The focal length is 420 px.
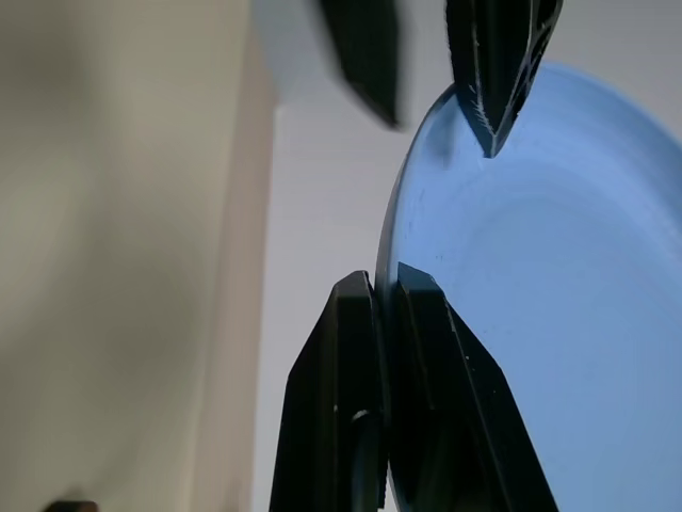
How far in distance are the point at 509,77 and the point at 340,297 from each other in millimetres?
88

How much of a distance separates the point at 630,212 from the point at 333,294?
0.496ft

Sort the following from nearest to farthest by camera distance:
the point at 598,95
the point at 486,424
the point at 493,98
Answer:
the point at 486,424
the point at 493,98
the point at 598,95

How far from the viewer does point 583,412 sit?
0.120 m

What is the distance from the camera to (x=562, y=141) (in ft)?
0.510

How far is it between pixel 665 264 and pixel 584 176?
0.165 ft

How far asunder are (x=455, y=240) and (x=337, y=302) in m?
0.057

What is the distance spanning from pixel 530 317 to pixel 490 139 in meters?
0.055

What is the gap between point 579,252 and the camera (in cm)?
15.4

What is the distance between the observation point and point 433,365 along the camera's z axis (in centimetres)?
6.5

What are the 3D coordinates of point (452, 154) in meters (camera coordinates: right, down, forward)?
(0.035, -0.031, 0.127)

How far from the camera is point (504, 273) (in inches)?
5.06

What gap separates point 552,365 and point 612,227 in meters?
0.077

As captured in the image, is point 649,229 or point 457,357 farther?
point 649,229

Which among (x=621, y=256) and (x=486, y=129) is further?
(x=621, y=256)

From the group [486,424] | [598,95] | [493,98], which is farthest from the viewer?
[598,95]

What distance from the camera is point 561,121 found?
152mm

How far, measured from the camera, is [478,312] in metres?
0.118

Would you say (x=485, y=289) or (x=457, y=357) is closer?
(x=457, y=357)

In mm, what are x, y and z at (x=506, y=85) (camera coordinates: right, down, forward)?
(51, -50, 123)

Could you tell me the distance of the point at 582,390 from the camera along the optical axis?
12.4 centimetres

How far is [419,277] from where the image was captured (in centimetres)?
8.3

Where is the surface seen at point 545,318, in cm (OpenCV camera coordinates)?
(6.6, 2.0, 13.1)
